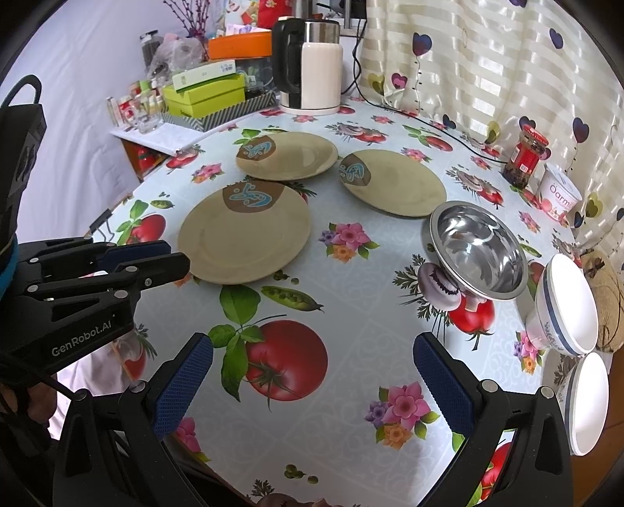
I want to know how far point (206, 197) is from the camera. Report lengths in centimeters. ~27.3 cm.
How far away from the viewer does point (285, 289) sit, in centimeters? ~21.6 cm.
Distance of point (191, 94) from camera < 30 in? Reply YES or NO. YES.
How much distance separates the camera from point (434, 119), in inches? ~19.3 in.
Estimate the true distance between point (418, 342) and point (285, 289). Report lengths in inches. ~5.4 in.
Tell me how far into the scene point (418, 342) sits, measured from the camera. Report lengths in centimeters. ~10.3 cm.
